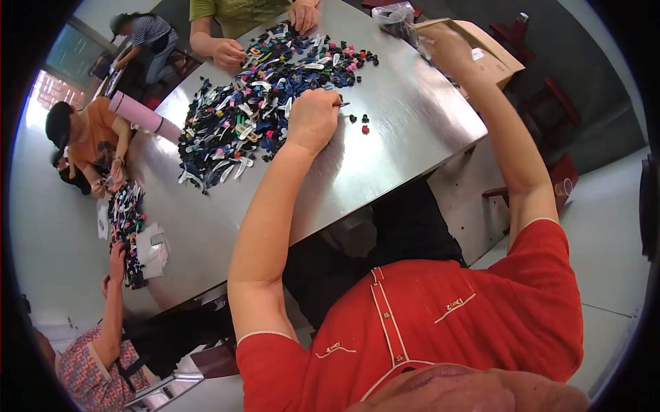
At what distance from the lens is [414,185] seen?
486 mm

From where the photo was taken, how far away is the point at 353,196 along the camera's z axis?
1.174 ft

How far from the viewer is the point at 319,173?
0.38 meters

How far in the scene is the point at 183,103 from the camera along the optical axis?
478 millimetres

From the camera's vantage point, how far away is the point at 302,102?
0.973 feet

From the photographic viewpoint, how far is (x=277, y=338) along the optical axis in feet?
0.72

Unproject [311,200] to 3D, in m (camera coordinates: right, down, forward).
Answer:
(-0.042, -0.014, 0.371)

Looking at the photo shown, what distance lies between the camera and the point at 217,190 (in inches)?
16.17

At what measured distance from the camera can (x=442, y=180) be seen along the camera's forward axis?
1138 millimetres

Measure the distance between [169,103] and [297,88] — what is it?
1.809 ft

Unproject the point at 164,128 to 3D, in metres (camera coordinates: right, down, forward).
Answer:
(-0.572, -0.267, 0.496)

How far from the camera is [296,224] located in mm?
370

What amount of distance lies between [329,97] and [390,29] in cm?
33.3

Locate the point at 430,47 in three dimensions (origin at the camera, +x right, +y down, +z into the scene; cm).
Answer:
(16.7, -28.0, 26.0)
